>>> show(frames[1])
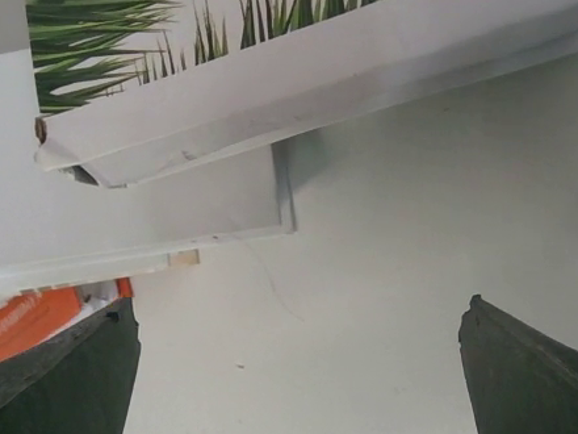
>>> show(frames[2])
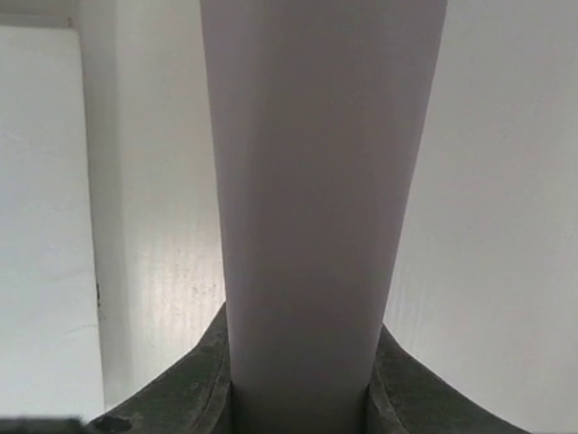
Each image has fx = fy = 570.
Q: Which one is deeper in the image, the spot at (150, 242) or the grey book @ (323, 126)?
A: spot at (150, 242)
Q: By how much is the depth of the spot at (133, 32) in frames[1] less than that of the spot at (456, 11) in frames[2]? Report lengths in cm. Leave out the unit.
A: 7
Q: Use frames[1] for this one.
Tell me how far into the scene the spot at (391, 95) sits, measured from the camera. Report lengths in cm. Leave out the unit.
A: 17
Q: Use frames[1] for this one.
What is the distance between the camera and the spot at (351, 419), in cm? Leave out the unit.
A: 23
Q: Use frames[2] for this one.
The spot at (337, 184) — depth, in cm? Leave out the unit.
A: 8
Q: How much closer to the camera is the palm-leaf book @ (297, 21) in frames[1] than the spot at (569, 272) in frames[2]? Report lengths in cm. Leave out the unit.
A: 13
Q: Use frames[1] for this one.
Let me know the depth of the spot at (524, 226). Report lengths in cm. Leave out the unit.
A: 18
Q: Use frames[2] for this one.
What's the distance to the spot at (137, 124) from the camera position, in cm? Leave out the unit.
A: 26
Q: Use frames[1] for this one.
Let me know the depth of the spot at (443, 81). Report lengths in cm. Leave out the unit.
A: 17
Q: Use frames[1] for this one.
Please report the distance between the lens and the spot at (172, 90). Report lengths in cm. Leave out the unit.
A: 17
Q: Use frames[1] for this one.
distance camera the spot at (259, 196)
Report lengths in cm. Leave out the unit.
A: 21
